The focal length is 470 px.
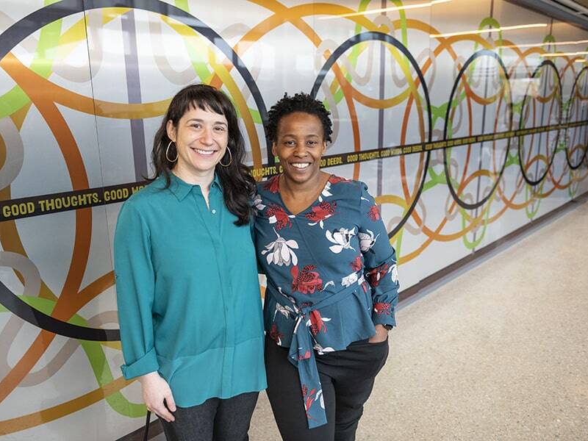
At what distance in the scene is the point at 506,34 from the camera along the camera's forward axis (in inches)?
213

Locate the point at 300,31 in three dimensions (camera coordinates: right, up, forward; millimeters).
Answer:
(41, 1216, 3018)

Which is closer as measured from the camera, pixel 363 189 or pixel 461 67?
pixel 363 189

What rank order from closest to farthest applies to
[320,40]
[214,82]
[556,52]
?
[214,82]
[320,40]
[556,52]

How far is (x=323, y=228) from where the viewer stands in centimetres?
158

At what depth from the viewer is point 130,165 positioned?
2282 millimetres

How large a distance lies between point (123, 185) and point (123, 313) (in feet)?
3.52

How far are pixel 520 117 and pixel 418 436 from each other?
4.90 m

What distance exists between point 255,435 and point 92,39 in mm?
2152

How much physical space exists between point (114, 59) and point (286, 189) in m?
1.12

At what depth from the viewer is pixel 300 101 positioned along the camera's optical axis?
161 centimetres

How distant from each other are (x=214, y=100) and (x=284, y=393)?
1.01 meters

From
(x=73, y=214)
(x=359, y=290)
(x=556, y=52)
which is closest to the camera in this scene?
(x=359, y=290)

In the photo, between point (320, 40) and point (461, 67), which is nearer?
point (320, 40)

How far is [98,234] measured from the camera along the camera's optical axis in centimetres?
221

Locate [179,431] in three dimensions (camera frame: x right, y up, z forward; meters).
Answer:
(-0.35, -0.65, 1.46)

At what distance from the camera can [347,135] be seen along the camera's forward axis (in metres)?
3.48

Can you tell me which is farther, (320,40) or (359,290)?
(320,40)

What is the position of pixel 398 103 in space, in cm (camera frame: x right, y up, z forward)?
(88, 99, 394)

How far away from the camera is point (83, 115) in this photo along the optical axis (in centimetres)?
208

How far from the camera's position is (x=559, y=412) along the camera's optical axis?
271cm

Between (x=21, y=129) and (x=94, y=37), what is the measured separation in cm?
51

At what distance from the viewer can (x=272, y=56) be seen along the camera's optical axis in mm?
2870
